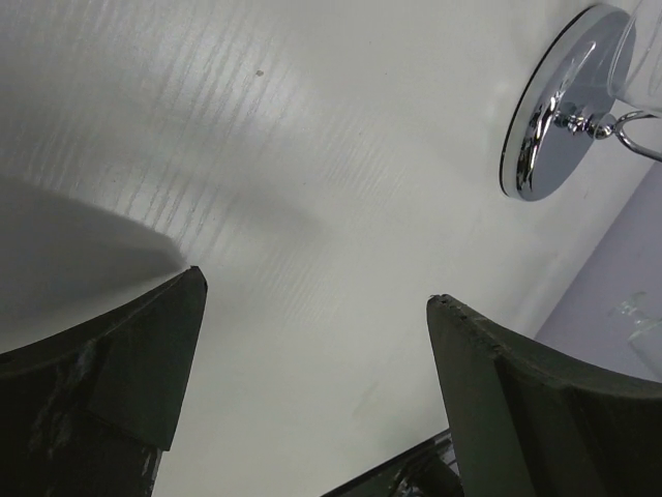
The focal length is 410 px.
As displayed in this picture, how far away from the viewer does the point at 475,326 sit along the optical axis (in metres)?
0.11

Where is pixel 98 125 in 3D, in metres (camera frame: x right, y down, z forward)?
(-0.064, -0.035, 0.109)

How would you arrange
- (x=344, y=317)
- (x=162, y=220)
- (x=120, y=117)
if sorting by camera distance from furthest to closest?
1. (x=344, y=317)
2. (x=162, y=220)
3. (x=120, y=117)

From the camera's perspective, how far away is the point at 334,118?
0.17m

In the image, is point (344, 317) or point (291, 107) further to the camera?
point (344, 317)

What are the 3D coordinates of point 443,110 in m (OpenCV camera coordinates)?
(0.059, -0.077, 0.217)

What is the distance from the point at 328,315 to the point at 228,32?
0.16 meters

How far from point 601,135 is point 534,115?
0.229 feet

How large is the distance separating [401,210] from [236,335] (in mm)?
117

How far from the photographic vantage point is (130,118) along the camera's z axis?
0.374ft

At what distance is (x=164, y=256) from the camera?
144 millimetres

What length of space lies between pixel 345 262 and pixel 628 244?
0.86 m

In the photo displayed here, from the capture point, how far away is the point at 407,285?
0.29 metres

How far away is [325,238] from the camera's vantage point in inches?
7.97

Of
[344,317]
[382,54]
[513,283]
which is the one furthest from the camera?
[513,283]

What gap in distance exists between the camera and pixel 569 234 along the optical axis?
595mm

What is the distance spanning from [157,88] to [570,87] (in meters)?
0.27

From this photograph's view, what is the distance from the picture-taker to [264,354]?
216 mm

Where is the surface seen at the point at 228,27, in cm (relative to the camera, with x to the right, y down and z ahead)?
(-3.1, -6.7, 12.0)

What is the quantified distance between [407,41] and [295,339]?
0.523 ft

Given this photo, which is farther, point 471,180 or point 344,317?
point 471,180

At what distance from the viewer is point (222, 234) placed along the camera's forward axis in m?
0.16

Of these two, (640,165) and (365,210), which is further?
(640,165)
